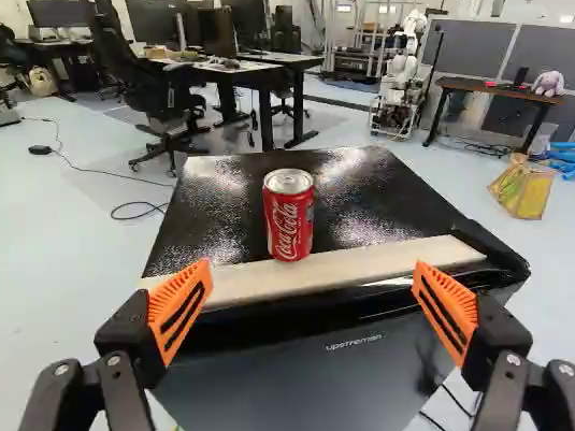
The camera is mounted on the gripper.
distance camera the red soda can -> 28cm
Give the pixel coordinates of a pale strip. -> (333,273)
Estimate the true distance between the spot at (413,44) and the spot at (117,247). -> 284cm
